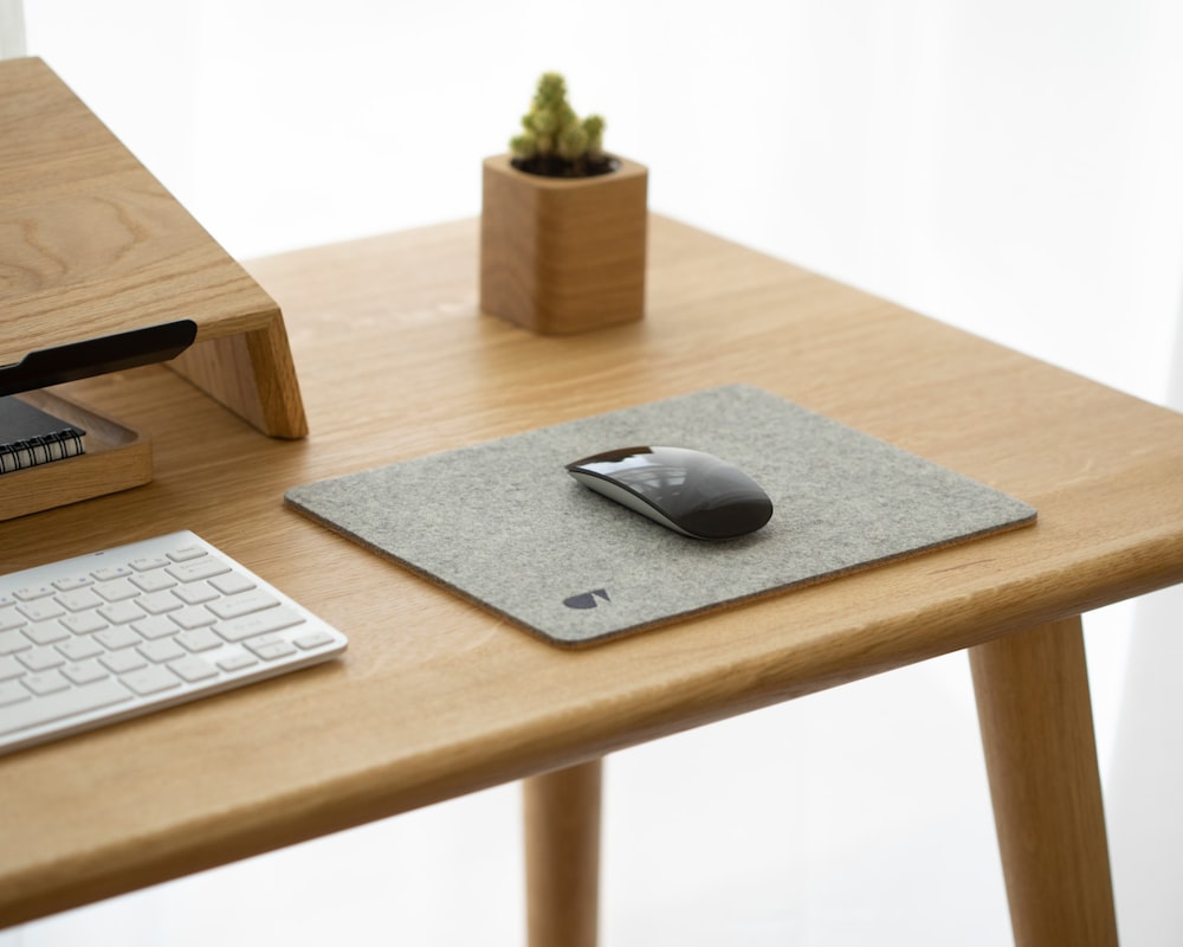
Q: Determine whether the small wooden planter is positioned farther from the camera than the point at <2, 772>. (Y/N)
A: Y
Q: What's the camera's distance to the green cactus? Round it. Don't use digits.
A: one hundred forty-five centimetres
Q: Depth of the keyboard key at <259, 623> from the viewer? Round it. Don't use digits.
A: one hundred seven centimetres
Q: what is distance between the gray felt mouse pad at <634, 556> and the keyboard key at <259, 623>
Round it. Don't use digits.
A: seventeen centimetres
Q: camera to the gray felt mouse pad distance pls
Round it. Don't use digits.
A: one hundred fourteen centimetres
